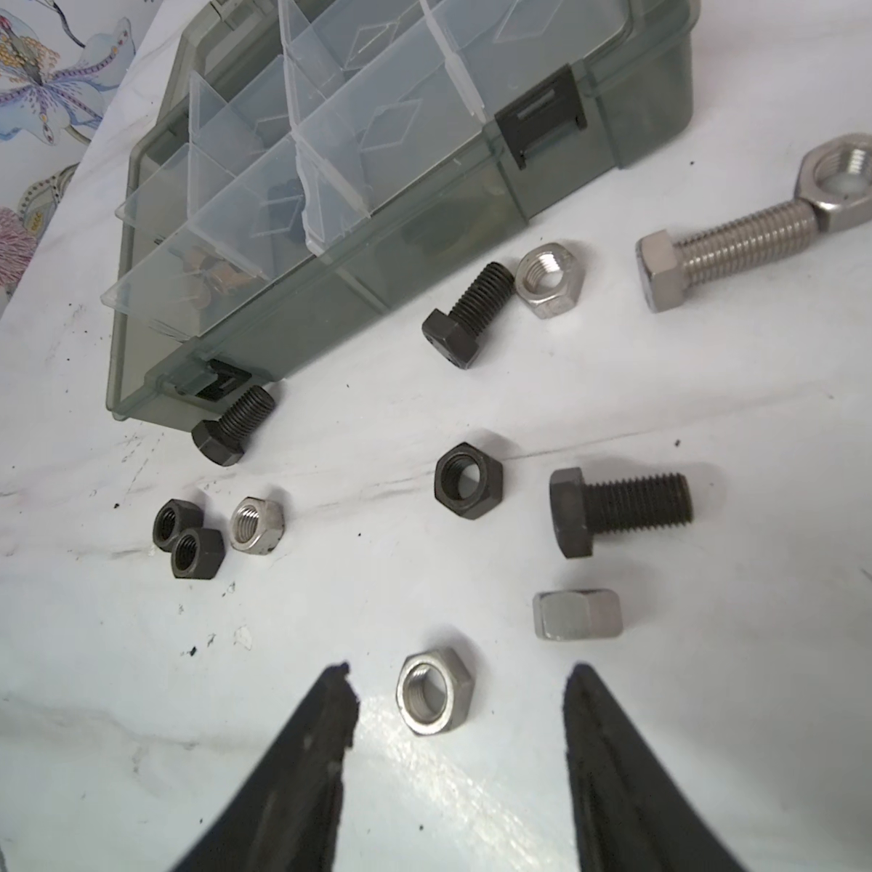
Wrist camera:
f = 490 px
If this shot were printed on clear film and looked at from the front, would the black hex nut at x=196, y=558 appear on the left or right of the silver nut at x=434, y=679?
Answer: left
Which direction word would mislead someone about where the silver nut at x=434, y=679 is relative to the black hex nut at x=196, y=558, right or left?
Answer: left
